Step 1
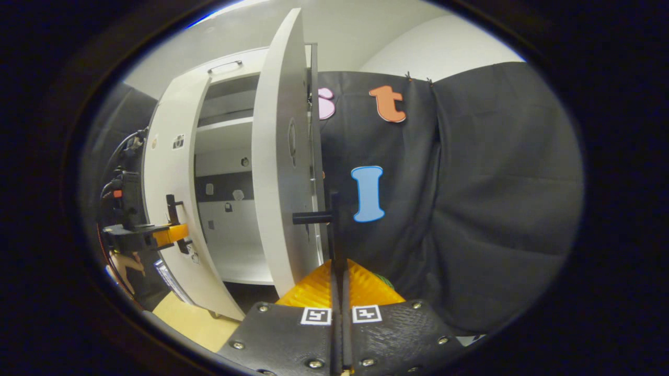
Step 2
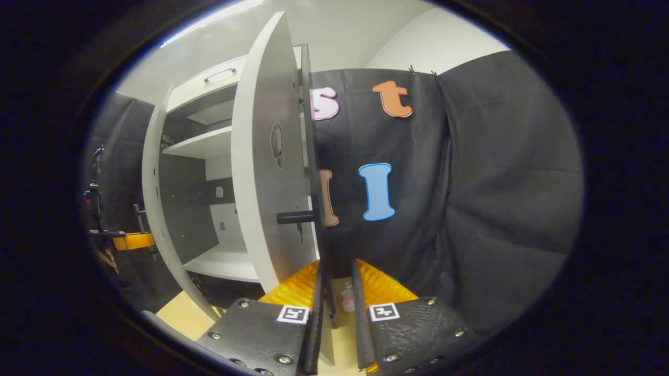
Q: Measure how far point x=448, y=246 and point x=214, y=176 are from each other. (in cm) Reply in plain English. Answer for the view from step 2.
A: approx 114.1cm
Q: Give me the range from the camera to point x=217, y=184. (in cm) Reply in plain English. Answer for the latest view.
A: About 56.8cm.
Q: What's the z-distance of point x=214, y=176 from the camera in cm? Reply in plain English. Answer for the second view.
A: Roughly 56.3cm from the viewpoint.
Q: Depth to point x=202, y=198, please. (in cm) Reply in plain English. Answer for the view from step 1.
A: 51.7cm.
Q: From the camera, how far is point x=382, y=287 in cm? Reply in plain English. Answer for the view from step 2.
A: Approximately 9.2cm.
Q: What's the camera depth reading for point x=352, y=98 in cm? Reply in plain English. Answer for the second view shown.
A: Approximately 68.7cm.
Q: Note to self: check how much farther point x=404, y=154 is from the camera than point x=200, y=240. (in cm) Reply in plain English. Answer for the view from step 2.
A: Roughly 24.5cm.
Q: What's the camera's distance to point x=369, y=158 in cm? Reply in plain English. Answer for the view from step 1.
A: Depth: 73.1cm.
